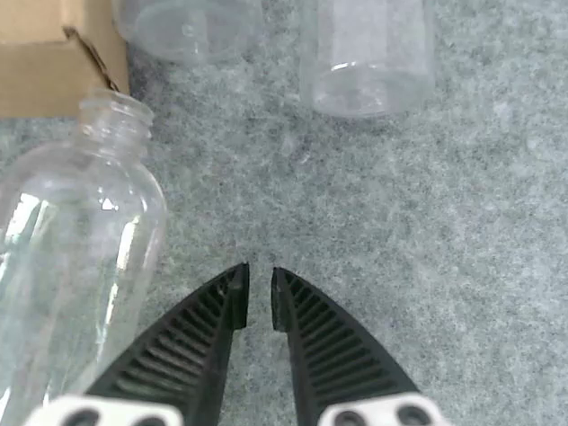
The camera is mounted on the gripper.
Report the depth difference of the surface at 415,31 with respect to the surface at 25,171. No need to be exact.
59 mm
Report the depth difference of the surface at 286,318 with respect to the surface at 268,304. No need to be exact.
-28 mm
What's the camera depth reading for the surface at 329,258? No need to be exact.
145 mm
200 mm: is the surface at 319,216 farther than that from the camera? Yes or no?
no
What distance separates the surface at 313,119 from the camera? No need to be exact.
148 mm
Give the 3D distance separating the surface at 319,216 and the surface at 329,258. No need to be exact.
16 mm
